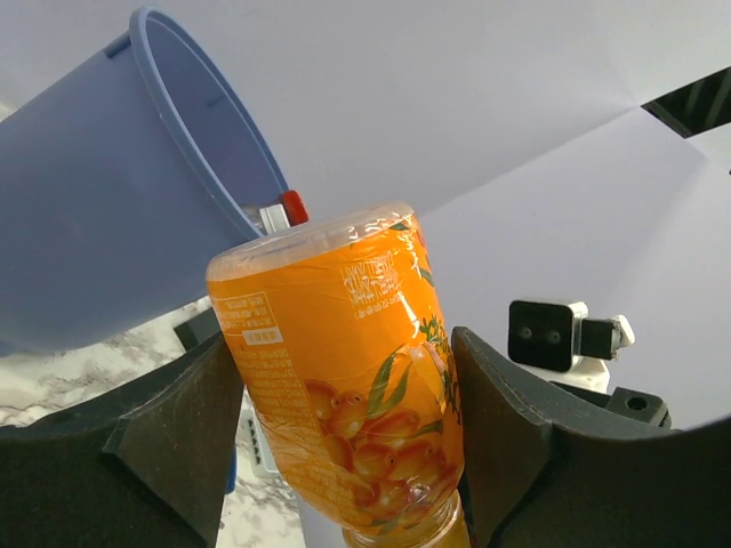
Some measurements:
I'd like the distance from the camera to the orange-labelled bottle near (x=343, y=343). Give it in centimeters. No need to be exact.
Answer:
10 cm
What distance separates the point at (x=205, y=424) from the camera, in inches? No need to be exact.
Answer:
4 in
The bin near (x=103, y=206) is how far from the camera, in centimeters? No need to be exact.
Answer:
32 cm
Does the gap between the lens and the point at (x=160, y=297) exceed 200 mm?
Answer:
yes
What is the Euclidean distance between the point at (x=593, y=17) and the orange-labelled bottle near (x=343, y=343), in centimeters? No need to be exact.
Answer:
87 cm
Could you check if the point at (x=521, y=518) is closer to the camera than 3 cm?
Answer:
no
